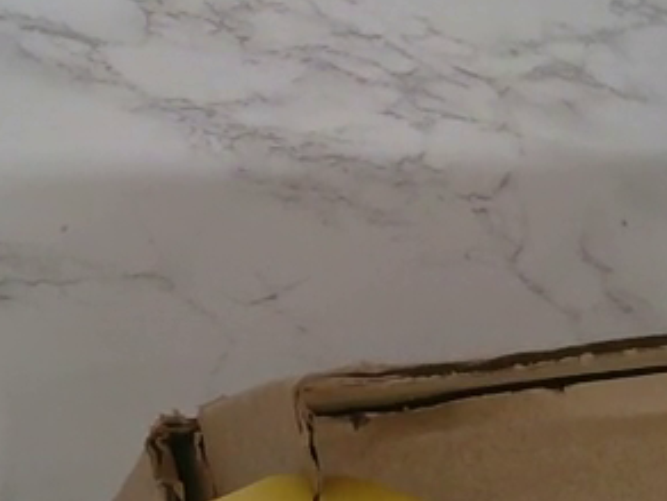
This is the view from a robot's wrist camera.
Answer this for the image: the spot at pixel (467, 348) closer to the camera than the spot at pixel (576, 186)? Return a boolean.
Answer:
True
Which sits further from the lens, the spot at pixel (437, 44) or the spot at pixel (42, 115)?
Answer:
The spot at pixel (437, 44).
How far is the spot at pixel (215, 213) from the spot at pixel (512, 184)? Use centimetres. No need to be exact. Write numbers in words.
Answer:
Thirteen centimetres.
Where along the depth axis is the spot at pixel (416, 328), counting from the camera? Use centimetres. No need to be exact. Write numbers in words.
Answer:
Thirty-four centimetres.
